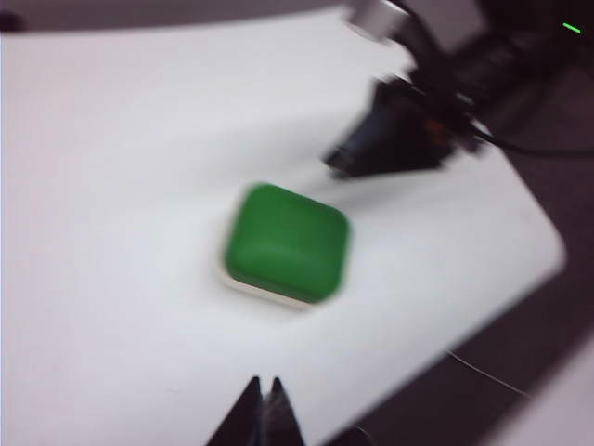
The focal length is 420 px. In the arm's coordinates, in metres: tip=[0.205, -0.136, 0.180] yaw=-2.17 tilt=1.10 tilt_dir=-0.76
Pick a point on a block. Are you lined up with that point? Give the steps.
Block: at (288, 236)
Where the gripper would land if lowered straight down: below the image
Error right in the image ~ 0.053 m
Error up in the image ~ 0.154 m
Image right, in the arm's axes = (cos(yaw), sin(yaw)) = (cos(-2.17), sin(-2.17)) = (-0.564, -0.826)
Image up, in the arm's axes = (-sin(yaw), cos(yaw)) = (0.826, -0.564)
Move = error right * image right + error up * image up = 0.053 * (-0.564, -0.826) + 0.154 * (0.826, -0.564) = (0.097, -0.131) m
New position = tip + move = (0.205, -0.136) + (0.097, -0.131) = (0.302, -0.267) m
Length of the move = sqrt(0.097**2 + (-0.131)**2) = 0.163 m
Lined up (within 0.02 m)? 0.163 >= 0.02, so no
